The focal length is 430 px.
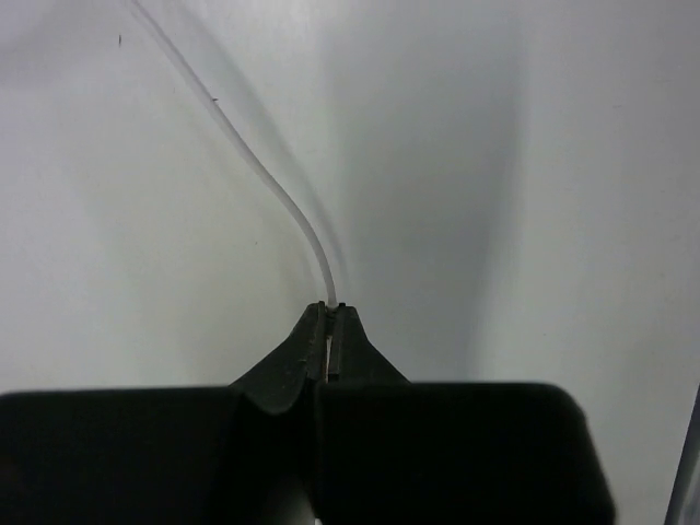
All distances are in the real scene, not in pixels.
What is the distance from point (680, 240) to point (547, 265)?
0.051 m

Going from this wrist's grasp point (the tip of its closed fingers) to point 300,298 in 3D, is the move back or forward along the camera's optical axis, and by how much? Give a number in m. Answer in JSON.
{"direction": "forward", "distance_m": 0.032}

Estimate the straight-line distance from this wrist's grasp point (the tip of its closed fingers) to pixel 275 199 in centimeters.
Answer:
5.0

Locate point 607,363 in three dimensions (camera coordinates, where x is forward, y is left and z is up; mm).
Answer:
(194, -116, -46)

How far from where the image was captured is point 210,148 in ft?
0.502

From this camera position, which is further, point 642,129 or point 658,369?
point 658,369

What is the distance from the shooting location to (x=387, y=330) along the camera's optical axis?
7.39 inches

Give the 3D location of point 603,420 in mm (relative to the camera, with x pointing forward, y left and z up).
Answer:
(210, -123, -78)

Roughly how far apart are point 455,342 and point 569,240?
64mm

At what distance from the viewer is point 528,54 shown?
0.138 metres

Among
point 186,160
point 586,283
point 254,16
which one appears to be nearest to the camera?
point 254,16

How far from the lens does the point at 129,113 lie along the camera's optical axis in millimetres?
148

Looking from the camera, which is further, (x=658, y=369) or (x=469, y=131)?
(x=658, y=369)

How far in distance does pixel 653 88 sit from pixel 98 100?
18.8 centimetres

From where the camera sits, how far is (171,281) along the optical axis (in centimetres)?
17.8

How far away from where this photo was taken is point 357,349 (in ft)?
0.334

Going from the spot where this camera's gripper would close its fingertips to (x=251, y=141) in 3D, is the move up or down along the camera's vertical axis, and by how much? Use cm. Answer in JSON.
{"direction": "up", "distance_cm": 6.2}

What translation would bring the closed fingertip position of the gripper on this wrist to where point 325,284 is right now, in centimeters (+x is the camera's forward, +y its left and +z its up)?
(2.9, 0.5, 0.9)

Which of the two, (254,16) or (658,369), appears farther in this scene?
(658,369)

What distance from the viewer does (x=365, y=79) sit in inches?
5.60

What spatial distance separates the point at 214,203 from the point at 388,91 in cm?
7.6

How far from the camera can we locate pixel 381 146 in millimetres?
152

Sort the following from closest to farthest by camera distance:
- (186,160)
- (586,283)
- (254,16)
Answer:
(254,16) < (186,160) < (586,283)

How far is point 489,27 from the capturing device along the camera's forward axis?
0.135 metres

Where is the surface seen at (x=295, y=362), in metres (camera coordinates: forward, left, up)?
(0.093, 0.013, -0.022)

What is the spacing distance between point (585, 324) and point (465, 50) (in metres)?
0.124

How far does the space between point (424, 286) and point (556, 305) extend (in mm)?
57
